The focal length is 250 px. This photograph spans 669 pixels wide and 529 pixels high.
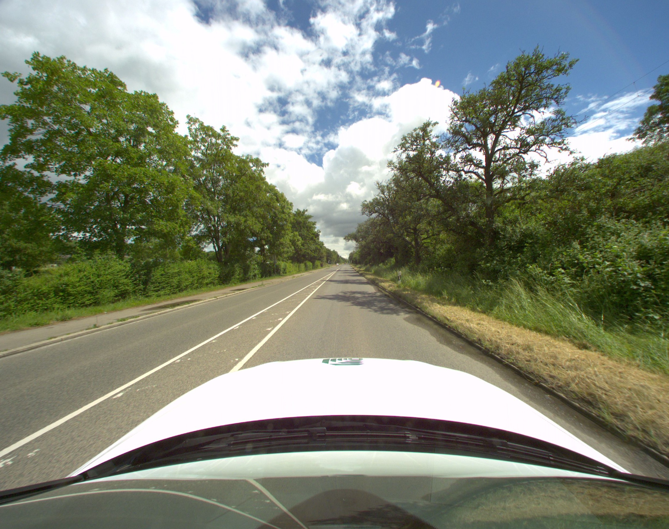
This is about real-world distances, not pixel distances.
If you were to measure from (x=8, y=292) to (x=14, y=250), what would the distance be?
149ft

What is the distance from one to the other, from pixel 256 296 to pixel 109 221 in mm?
7585

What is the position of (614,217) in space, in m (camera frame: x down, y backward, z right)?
(-1.44, -8.06, 8.86)

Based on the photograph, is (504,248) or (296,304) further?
(504,248)

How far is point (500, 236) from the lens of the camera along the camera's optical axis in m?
10.9

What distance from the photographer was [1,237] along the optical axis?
112 feet

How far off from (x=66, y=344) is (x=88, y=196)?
29.1 ft

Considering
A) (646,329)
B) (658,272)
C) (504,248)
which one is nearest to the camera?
(646,329)

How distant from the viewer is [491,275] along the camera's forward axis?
1063 cm

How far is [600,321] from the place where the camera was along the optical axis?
5.26m

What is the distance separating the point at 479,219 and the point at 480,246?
131 cm

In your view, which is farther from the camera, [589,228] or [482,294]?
[482,294]

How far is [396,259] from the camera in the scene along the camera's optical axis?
1246 inches

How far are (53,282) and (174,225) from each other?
5400mm

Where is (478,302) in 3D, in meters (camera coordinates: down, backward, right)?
(1.28, -8.21, 4.57)

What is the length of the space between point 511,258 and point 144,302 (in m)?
15.9

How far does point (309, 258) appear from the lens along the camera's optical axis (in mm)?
74816

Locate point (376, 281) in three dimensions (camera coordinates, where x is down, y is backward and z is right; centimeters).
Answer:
(134, -1872, 276)

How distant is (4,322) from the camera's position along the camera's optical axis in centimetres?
707

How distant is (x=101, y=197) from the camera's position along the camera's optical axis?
12.2m

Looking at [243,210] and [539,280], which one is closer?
[539,280]

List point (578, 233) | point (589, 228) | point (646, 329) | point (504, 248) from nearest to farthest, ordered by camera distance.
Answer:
point (646, 329), point (589, 228), point (578, 233), point (504, 248)

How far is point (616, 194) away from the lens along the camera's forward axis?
7643mm
